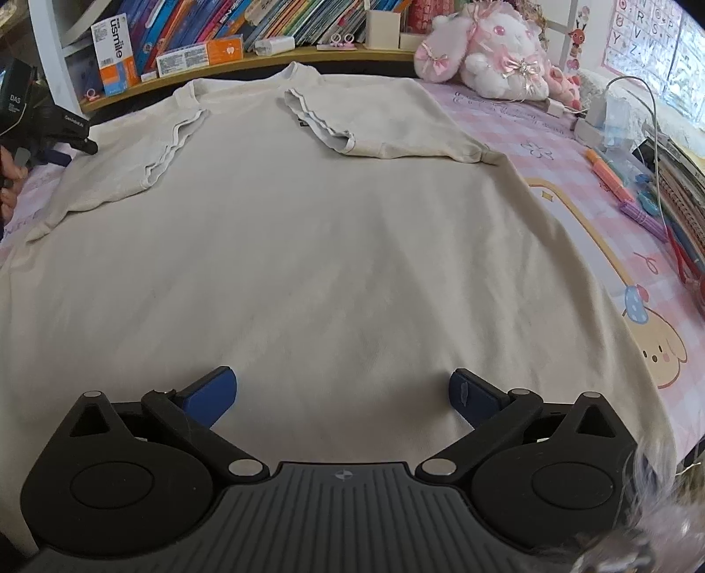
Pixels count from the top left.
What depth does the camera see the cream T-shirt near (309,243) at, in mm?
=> around 205 millimeters
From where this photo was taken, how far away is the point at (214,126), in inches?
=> around 13 inches
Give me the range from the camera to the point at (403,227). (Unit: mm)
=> around 214 millimeters
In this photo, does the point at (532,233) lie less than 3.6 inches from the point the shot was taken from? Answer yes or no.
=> no
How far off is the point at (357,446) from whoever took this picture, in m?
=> around 0.13 meters
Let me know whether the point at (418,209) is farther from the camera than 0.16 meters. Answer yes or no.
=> yes
